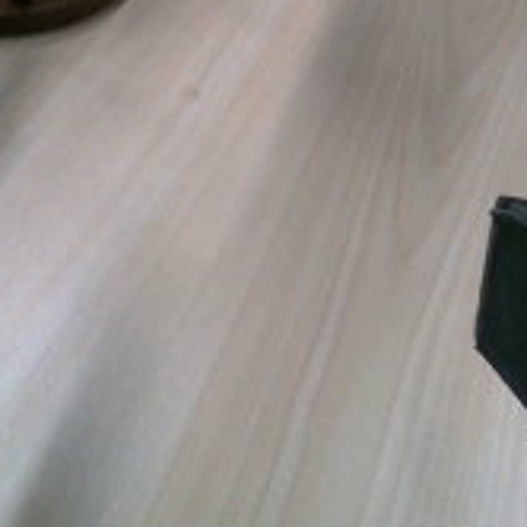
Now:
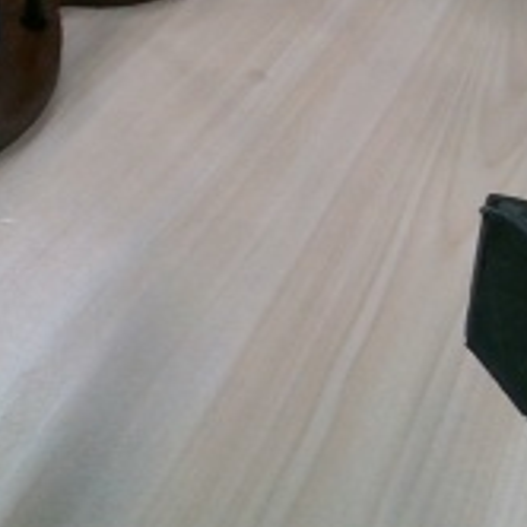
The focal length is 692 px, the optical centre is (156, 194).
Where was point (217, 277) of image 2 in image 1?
[167, 321]
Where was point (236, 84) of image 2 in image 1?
[170, 105]
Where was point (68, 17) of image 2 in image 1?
out of view
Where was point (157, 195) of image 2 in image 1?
[96, 238]
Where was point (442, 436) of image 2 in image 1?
[412, 462]
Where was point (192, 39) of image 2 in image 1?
[120, 61]
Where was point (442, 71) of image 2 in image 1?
[381, 67]
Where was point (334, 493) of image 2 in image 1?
out of view
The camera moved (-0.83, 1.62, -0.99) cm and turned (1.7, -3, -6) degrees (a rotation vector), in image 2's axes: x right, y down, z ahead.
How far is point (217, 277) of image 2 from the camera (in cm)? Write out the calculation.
In image 1: (167, 321)
Lens distortion: small
Corrected for the turn = (167, 321) rotated by (-1.7, 3, 6) degrees = (189, 345)
Shift in y = 345 - 277 = 68 px
Pixels from centre = 345 - 194 = 151 px
Depth = (focal length * move down - pixels from centre * move ahead) / shift = (692 * 1.62 - 151 * (-0.99)) / 68 = (1121.04 - (-149.49)) / 68 = 1270.53 / 68 = 18.7 cm
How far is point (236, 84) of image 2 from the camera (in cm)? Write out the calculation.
In image 1: (170, 105)
Lens distortion: small
Corrected for the turn = (170, 105) rotated by (-1.7, 3, 6) degrees = (214, 129)
Shift in y = 129 - 84 = 45 px
Pixels from centre = 129 - 194 = -65 px
Depth = (focal length * move down - pixels from centre * move ahead) / shift = (692 * 1.62 - (-65) * (-0.99)) / 45 = (1121.04 - 64.35) / 45 = 1056.69 / 45 = 23.5 cm
